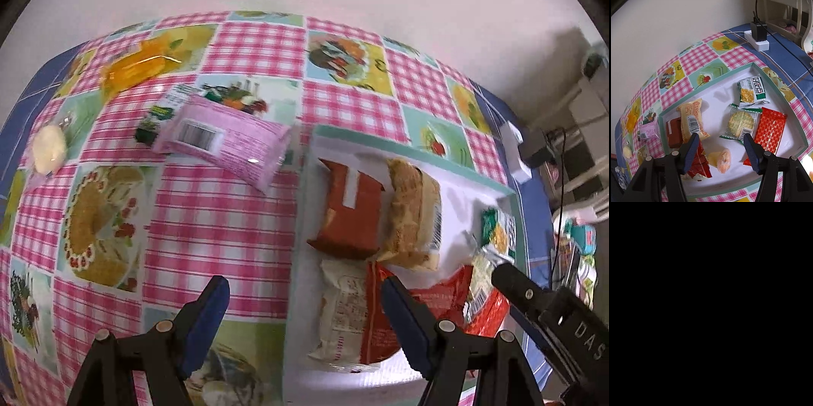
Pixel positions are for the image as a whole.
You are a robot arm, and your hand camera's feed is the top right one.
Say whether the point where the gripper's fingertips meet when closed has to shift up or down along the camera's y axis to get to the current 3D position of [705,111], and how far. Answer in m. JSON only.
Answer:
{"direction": "up", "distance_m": 0.022}

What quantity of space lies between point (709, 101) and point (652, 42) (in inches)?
14.10

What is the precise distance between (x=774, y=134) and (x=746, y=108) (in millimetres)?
79

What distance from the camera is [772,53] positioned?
0.237 meters

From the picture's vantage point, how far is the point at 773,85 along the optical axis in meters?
0.173

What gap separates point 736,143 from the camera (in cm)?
17.3

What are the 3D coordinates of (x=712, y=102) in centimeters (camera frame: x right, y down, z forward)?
(0.2, 0.4, 23.0)

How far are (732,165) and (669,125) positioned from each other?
0.172m

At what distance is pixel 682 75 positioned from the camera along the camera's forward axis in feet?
1.036

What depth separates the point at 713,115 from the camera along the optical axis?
0.215 metres

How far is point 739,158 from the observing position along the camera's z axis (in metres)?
0.159

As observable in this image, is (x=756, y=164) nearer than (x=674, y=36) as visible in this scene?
Yes

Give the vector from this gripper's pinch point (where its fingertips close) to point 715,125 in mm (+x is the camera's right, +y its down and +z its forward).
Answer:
(-4, 6, 79)

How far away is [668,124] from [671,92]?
0.407 feet

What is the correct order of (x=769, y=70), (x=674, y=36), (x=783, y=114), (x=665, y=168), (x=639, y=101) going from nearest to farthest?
(x=665, y=168), (x=783, y=114), (x=769, y=70), (x=674, y=36), (x=639, y=101)

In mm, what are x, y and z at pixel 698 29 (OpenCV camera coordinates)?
(-68, -317, 336)

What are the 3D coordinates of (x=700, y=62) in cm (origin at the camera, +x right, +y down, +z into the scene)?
(-4.3, -13.7, 31.5)

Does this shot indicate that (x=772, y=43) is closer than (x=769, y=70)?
No

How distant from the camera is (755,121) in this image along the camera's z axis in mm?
161

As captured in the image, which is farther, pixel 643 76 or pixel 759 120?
pixel 643 76

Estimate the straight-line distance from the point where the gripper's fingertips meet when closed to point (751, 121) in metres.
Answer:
0.072

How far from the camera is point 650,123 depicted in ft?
0.796

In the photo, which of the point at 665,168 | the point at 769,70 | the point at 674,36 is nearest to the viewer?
the point at 665,168

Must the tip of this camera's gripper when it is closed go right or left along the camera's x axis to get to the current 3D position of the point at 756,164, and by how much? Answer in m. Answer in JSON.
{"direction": "right", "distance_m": 0.025}

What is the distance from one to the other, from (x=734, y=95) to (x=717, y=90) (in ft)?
0.151

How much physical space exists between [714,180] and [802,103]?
27.1 centimetres

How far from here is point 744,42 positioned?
0.297 meters
